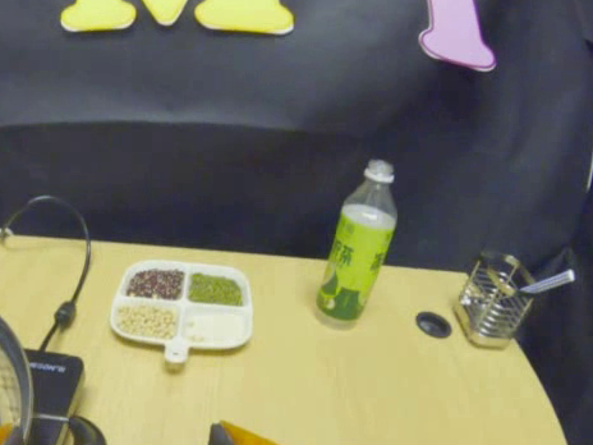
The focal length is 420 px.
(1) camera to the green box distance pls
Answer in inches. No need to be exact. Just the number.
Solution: Not found
(2) Tell me the distance between pixel (414, 238) and the wooden table at (392, 418). Answer in inches. No need to be exact. Just the number.
Solution: 18
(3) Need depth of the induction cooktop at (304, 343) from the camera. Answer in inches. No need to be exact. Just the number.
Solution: Not in this picture
